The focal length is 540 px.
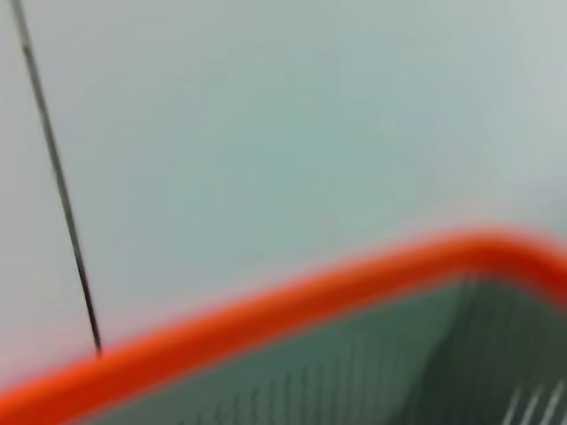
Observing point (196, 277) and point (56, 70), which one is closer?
point (56, 70)

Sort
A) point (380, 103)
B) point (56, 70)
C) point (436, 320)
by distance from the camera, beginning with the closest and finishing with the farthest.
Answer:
point (56, 70), point (380, 103), point (436, 320)

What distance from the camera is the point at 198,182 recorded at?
0.213 m

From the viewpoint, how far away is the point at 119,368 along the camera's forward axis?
0.761 ft

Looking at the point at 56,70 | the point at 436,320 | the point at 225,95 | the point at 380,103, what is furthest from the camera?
the point at 436,320

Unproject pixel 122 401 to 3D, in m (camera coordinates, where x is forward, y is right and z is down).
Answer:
(0.241, -0.069, 0.082)

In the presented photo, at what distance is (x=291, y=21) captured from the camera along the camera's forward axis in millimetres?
197

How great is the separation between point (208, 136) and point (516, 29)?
156mm

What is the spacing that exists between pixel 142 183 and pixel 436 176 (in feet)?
0.498

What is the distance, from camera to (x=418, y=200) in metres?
0.279

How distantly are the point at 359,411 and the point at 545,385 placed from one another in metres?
0.107

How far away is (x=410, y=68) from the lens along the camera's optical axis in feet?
0.767

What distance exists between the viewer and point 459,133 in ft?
0.882

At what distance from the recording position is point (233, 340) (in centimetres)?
25.6

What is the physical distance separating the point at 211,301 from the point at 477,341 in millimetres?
174

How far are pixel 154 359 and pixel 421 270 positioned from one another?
15.3 cm

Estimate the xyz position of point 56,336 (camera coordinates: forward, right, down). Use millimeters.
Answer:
(216, -88, 48)

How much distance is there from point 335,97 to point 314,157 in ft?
0.088

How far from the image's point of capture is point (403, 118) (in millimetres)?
246

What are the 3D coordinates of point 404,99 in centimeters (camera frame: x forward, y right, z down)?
(24.1, 5.6, -5.2)

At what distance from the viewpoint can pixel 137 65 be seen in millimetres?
180

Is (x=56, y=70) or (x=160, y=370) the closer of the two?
(x=56, y=70)
